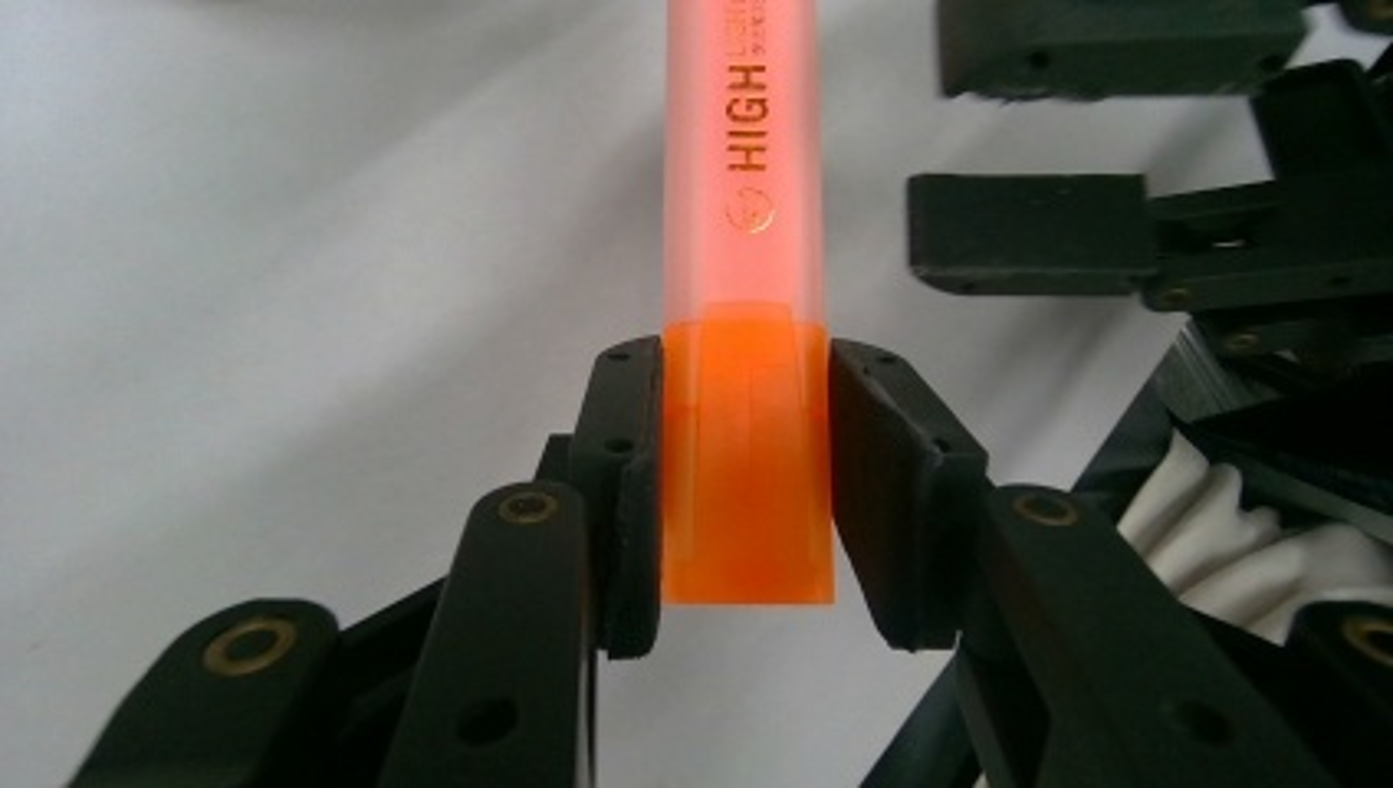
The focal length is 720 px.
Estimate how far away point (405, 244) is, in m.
0.141
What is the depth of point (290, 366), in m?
0.131
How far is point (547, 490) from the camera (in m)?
0.073
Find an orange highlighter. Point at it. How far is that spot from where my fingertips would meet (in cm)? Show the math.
Where the fingertips would meet: at (759, 406), depth ≈ 11.2 cm
Orange highlighter: at (747, 500), depth ≈ 9.0 cm
Ahead = object depth − fingertip depth = 9.0 − 11.2 = -2.2 cm
Right of the fingertips ≈ -0.3 cm
Down from the fingertips ≈ 1.2 cm
Straight-line distance = √(ahead² + right² + down²) = √((-2.2)² + (-0.3)² + 1.2²) = 2.5 cm
